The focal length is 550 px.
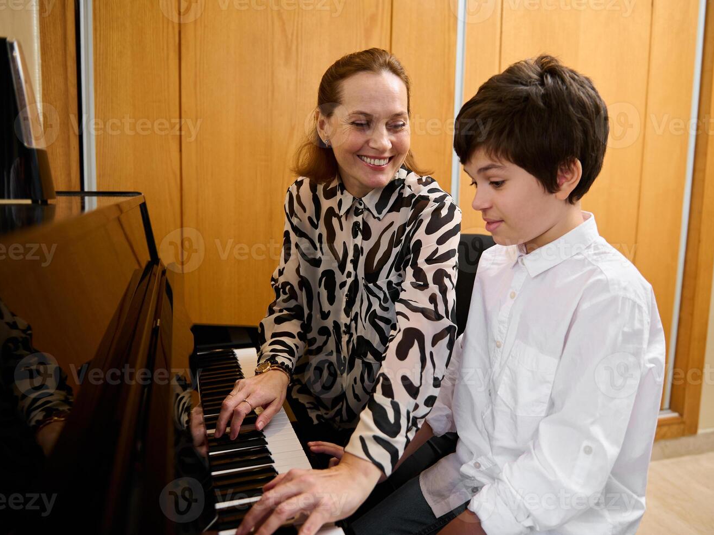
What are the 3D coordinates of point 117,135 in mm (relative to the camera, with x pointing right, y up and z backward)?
(-918, 508, -2132)

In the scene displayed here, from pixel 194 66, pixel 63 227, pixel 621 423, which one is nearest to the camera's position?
pixel 63 227

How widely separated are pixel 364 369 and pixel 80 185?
1476 mm

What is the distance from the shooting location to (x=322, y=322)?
4.46 feet

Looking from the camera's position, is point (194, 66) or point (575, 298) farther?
point (194, 66)

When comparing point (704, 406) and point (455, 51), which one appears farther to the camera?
point (704, 406)

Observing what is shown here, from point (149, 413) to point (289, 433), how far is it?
1.19 feet

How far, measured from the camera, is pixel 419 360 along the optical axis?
995mm

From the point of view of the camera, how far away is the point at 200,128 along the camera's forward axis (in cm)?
219

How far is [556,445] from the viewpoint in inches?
37.1

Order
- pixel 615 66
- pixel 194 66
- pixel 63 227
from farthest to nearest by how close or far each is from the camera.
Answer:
pixel 615 66 > pixel 194 66 > pixel 63 227

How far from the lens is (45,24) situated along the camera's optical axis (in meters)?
1.92

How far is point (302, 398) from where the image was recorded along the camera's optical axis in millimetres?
1404

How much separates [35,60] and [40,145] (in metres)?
1.22

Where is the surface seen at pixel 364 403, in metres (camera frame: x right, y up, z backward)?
(0.02, -0.32, -1.31)

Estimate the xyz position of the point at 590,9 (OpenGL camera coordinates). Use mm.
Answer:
(1087, 1202, -2546)

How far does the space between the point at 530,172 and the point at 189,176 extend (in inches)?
60.9

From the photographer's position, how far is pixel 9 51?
0.70 meters

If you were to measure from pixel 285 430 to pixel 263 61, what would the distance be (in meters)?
1.64

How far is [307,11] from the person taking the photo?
7.21 ft

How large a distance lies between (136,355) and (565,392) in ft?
2.38

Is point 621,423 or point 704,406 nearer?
point 621,423

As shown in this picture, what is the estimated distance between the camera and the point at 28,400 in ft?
1.71
